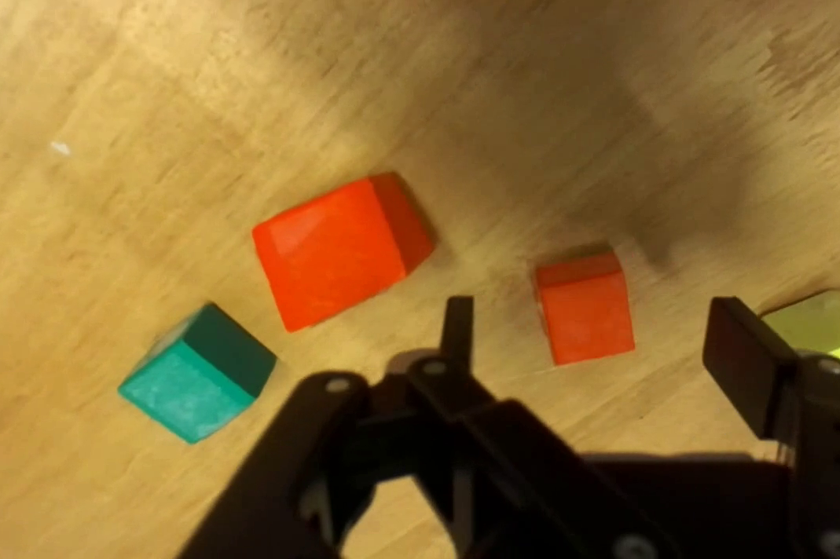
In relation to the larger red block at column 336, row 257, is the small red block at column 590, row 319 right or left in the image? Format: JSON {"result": "right"}
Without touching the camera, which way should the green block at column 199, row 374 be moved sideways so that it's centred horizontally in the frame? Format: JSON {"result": "right"}
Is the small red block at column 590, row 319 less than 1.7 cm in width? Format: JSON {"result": false}
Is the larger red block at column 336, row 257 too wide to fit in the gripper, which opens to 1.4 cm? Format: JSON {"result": true}
